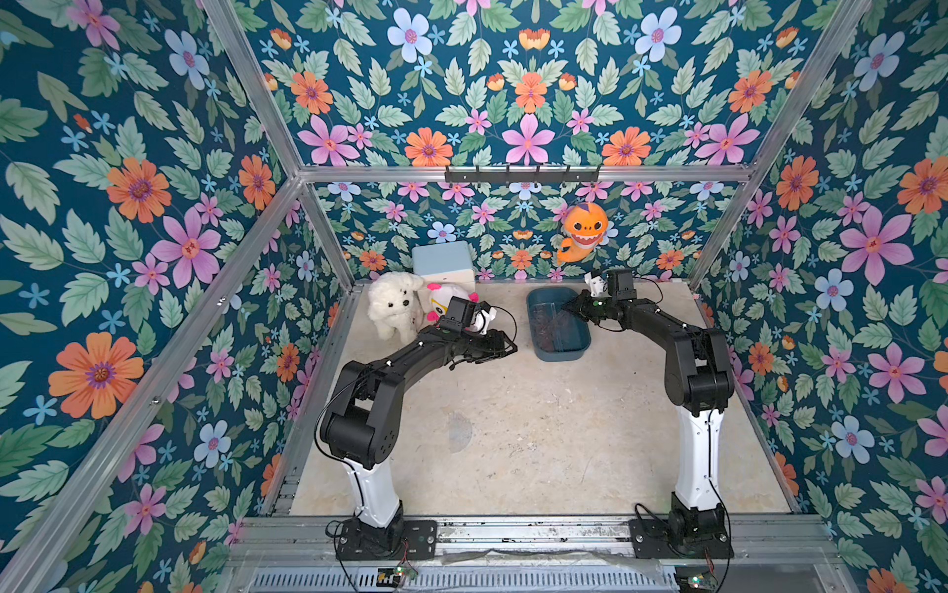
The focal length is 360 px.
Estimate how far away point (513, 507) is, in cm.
79.8
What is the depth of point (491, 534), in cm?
76.7
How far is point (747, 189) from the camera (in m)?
0.983
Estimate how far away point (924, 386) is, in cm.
59.3
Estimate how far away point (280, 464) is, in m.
0.904
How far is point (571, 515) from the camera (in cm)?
79.4
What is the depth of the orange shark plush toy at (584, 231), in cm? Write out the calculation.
Endpoints: (579, 260), (590, 202)
Real span: about 17.8 cm
Span in pixels = sqrt((590 - 579)^2 + (260 - 202)^2) = 59 px
Distance = focal length * real span / span in pixels = 360 * 17.8 / 59 = 108.6 cm
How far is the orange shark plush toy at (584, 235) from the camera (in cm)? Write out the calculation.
Endpoints: (567, 232), (602, 238)
Real span: about 10.1 cm
Span in pixels = sqrt((602 - 567)^2 + (238 - 232)^2) = 36 px
Distance = focal length * real span / span in pixels = 360 * 10.1 / 36 = 101.0 cm
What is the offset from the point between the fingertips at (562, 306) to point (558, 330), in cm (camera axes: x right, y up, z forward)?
-0.6, -7.2, 4.5
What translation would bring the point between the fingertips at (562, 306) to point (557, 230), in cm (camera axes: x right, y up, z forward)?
-0.6, 23.6, 6.1
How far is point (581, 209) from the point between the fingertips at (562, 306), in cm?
27.2
